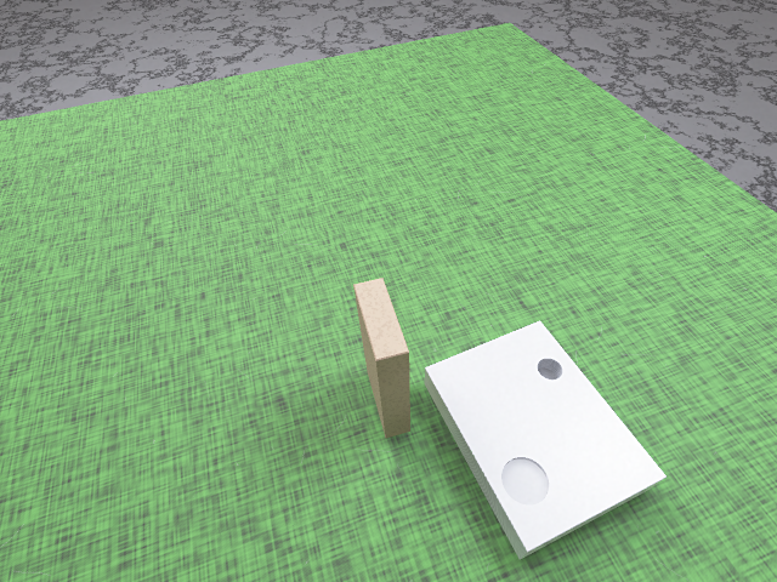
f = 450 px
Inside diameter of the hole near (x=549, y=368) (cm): 2.2 centimetres
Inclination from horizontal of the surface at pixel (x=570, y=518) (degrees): 1°
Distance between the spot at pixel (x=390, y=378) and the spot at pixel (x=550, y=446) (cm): 14.3 centimetres
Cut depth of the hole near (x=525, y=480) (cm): 0.4 centimetres
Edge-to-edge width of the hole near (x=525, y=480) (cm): 3.4 centimetres
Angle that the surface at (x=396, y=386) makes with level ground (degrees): 90°
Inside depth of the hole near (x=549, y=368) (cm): 1.7 centimetres
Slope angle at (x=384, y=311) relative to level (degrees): 0°
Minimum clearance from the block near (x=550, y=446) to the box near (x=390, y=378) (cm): 2.6 centimetres
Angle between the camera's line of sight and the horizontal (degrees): 50°
